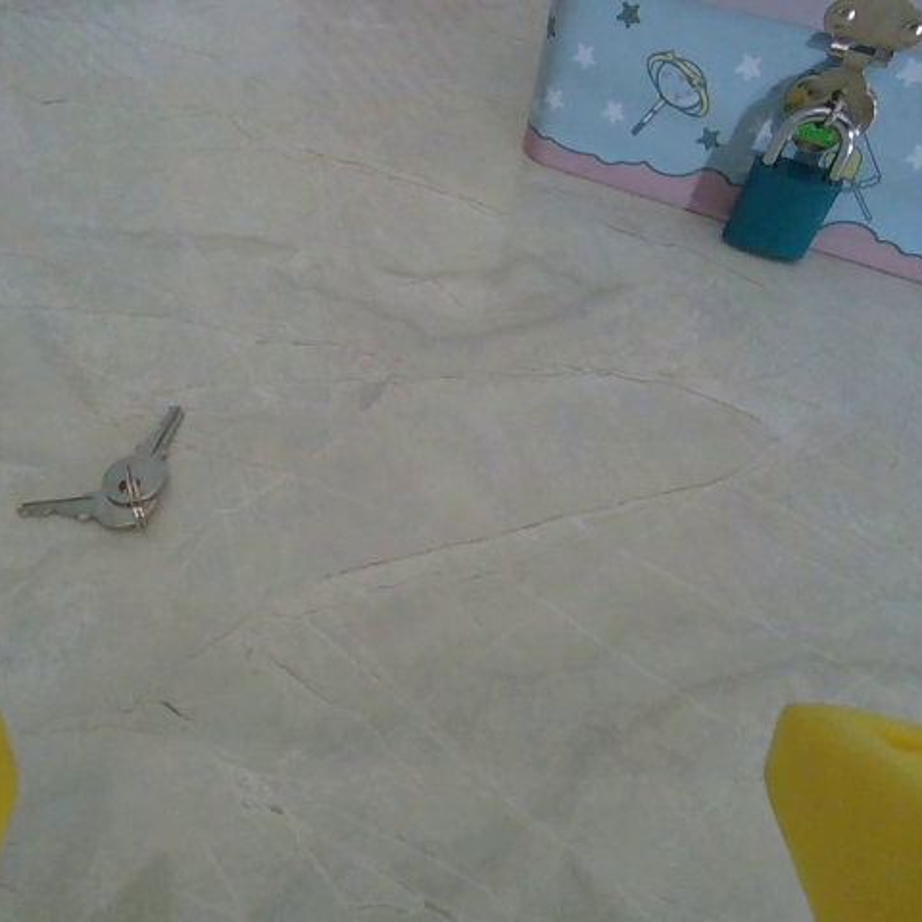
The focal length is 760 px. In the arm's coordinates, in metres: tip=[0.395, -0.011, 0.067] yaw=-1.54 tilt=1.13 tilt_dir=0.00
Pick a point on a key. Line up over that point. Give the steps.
Key: pixel (116, 490)
Where the gripper would land: (372, 842)
Gap right in the picture: about -0.059 m
Gap up in the picture: about 0.073 m
Picture right, in the arm's axes = (cos(yaw), sin(yaw)) = (cos(-1.54), sin(-1.54)) = (0.031, -1.000)
Picture up, in the arm's axes = (-sin(yaw), cos(yaw)) = (1.000, 0.031)
Move = gap right * picture right + gap up * picture up = -0.059 * (0.031, -1.000) + 0.073 * (1.000, 0.031) = (0.071, 0.061) m
New position = tip + move = (0.395, -0.011) + (0.071, 0.061) = (0.466, 0.050) m
Length of the move = sqrt(0.071^2 + 0.061^2) = 0.094 m
Lined up to begin with (within 0.02 m)? 0.094 >= 0.02, so no
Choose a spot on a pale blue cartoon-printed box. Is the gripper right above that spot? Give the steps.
Pale blue cartoon-printed box: pixel (644, 87)
Where the gripper would land: (372, 842)
Gap right in the picture: about 0.078 m
Gap up in the picture: about 0.193 m
Picture right, in the arm's axes = (cos(yaw), sin(yaw)) = (cos(-1.54), sin(-1.54)) = (0.031, -1.000)
Picture up, in the arm's axes = (-sin(yaw), cos(yaw)) = (1.000, 0.031)
Move = gap right * picture right + gap up * picture up = 0.078 * (0.031, -1.000) + 0.193 * (1.000, 0.031) = (0.195, -0.072) m
New position = tip + move = (0.395, -0.011) + (0.195, -0.072) = (0.590, -0.083) m
Length of the move = sqrt(0.195^2 + (-0.072)^2) = 0.208 m
Lined up (within 0.02 m)? 0.208 >= 0.02, so no
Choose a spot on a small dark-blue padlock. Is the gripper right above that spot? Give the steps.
Small dark-blue padlock: pixel (780, 200)
Where the gripper would land: (372, 842)
Gap right in the picture: about 0.116 m
Gap up in the picture: about 0.163 m
Picture right, in the arm's axes = (cos(yaw), sin(yaw)) = (cos(-1.54), sin(-1.54)) = (0.031, -1.000)
Picture up, in the arm's axes = (-sin(yaw), cos(yaw)) = (1.000, 0.031)
Move = gap right * picture right + gap up * picture up = 0.116 * (0.031, -1.000) + 0.163 * (1.000, 0.031) = (0.167, -0.111) m
New position = tip + move = (0.395, -0.011) + (0.167, -0.111) = (0.562, -0.122) m
Length of the move = sqrt(0.167^2 + (-0.111)^2) = 0.201 m
Lined up (within 0.02 m)? 0.201 >= 0.02, so no
